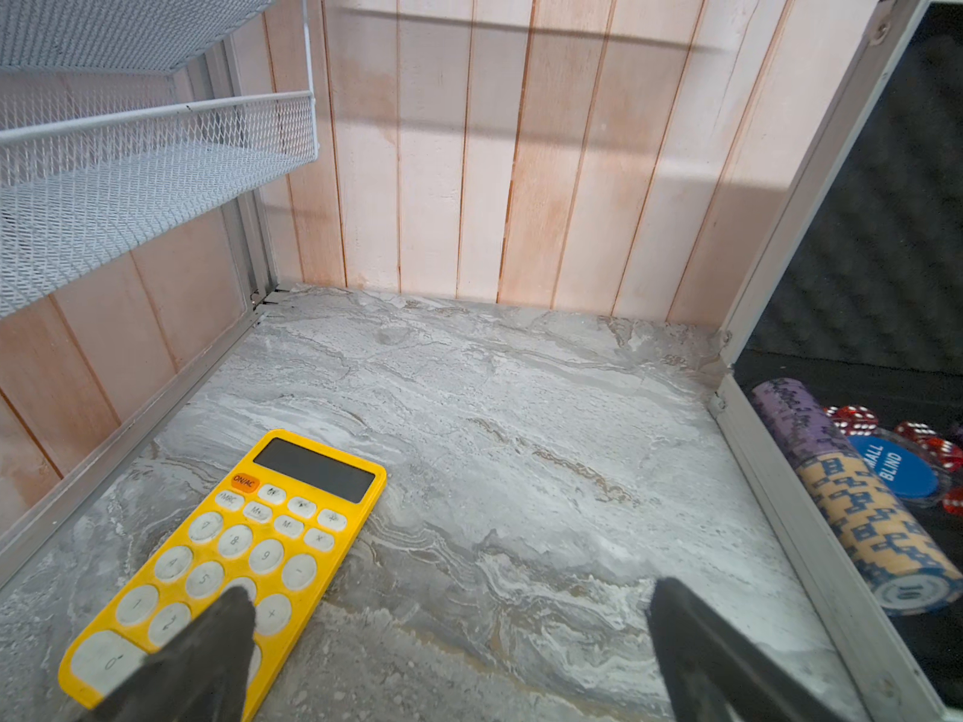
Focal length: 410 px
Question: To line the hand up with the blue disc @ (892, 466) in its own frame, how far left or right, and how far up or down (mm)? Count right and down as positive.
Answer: [278, 78]

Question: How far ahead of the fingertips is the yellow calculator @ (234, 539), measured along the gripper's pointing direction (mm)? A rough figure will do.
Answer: 85

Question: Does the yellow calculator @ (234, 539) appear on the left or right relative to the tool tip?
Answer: left

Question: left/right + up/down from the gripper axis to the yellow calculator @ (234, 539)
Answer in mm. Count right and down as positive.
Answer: [-111, 77]

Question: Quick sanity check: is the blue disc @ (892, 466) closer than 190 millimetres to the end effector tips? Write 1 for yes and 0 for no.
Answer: 0

